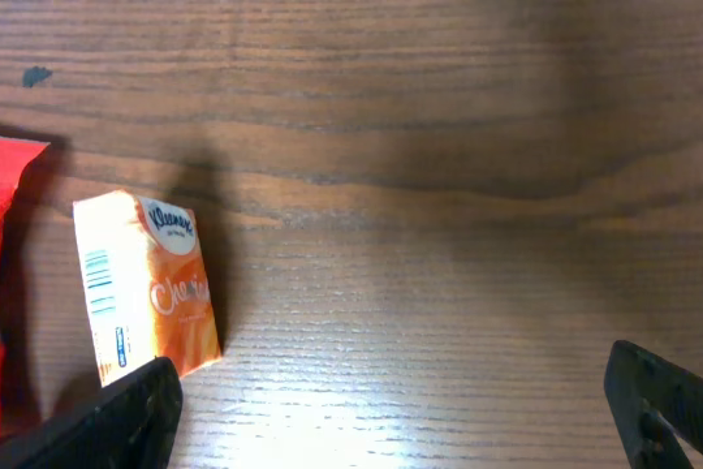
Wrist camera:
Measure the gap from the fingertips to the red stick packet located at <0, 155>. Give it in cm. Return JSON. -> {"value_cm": 21.4}
